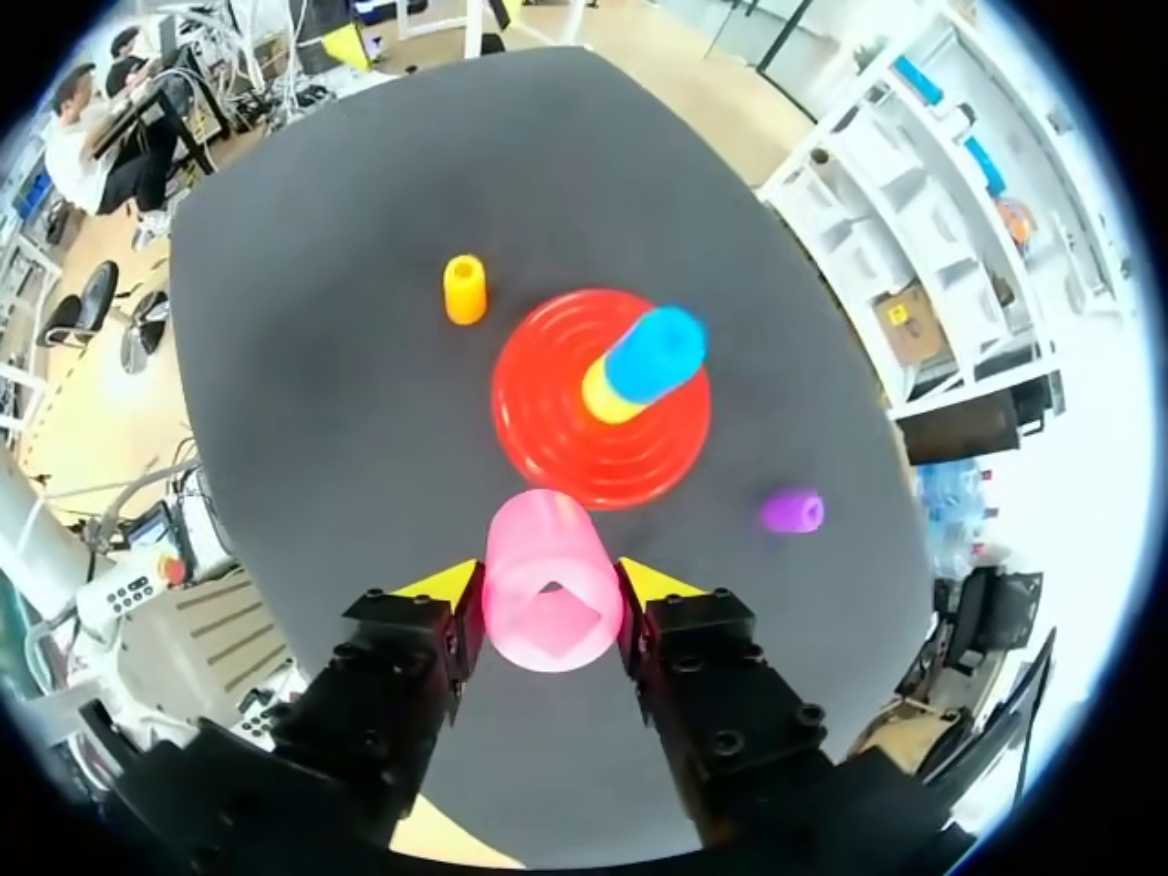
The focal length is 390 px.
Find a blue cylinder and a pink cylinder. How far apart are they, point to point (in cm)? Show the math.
Blue cylinder: at (659, 354), depth ≈ 18.3 cm
Pink cylinder: at (553, 610), depth ≈ 8.3 cm
Offset across the image ≈ 9.2 cm
Depth offset = 18.3 − 8.3 = 10.0 cm
Straight-line distance = √(offset across the image² + depth offset²) = √(9.2² + 10.0²) = 13.6 cm
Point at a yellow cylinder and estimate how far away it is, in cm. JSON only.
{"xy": [464, 278], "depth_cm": 25.6}
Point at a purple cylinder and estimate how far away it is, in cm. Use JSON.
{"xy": [792, 511], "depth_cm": 28.2}
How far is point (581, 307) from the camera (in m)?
0.29
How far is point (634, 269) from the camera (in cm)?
33.1
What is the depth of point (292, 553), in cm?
23.8
